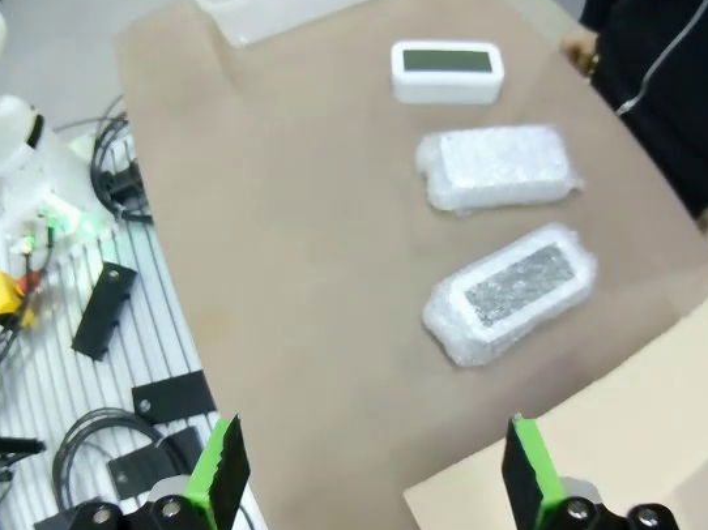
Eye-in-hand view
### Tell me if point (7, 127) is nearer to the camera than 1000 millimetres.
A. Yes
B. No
A. Yes

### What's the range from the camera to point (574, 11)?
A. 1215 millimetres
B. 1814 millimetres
B. 1814 millimetres

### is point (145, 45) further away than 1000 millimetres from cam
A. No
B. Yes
A. No

